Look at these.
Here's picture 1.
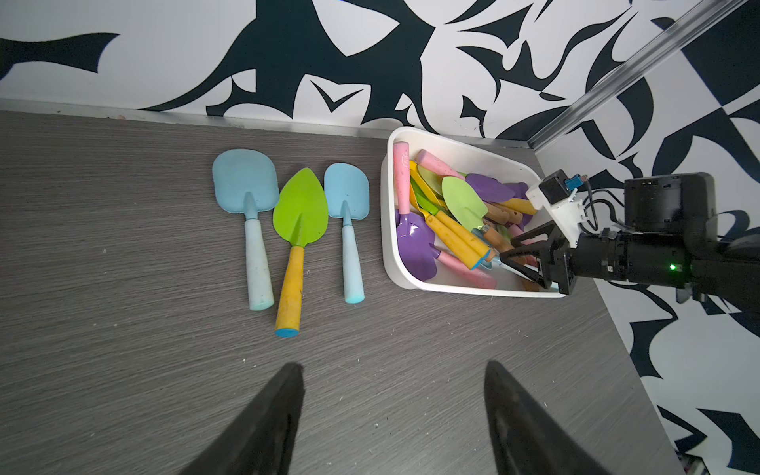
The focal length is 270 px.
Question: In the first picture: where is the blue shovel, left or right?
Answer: left

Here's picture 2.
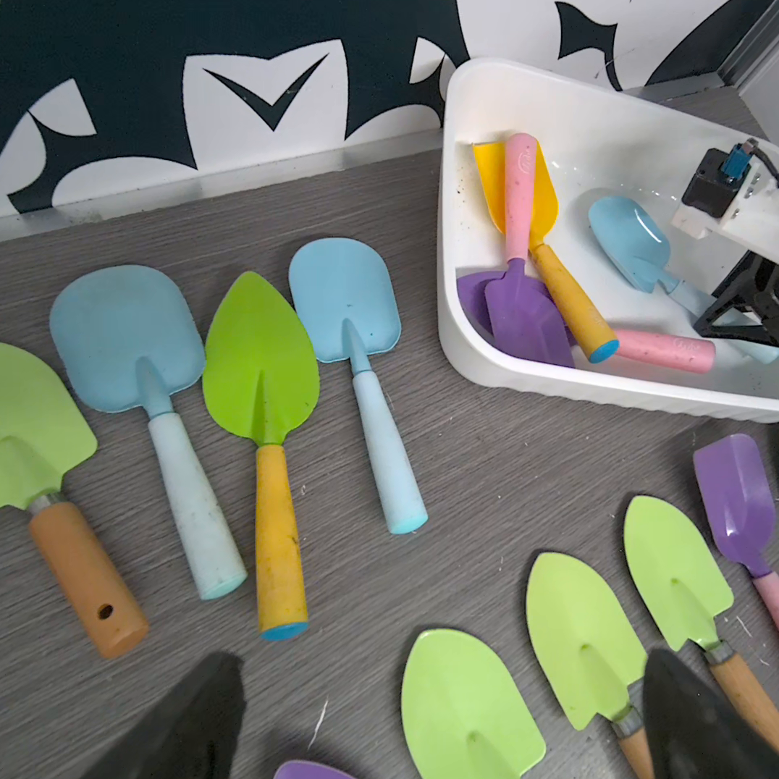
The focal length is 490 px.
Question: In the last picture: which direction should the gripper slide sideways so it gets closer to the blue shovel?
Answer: left

